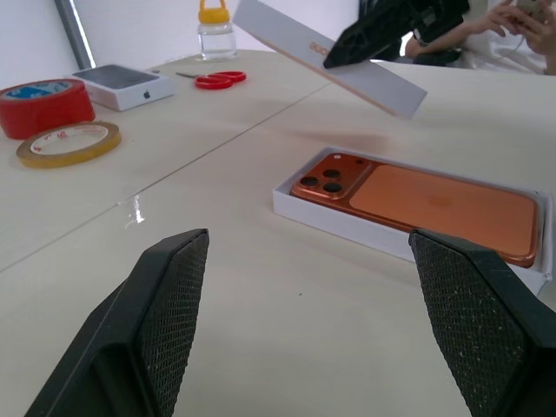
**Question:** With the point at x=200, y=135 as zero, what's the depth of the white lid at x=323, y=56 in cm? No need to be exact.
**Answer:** -10 cm

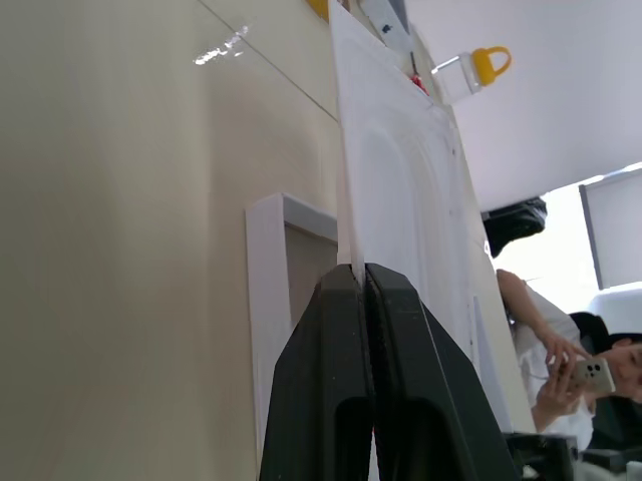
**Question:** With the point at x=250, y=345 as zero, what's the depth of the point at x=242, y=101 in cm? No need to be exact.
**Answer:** 5 cm

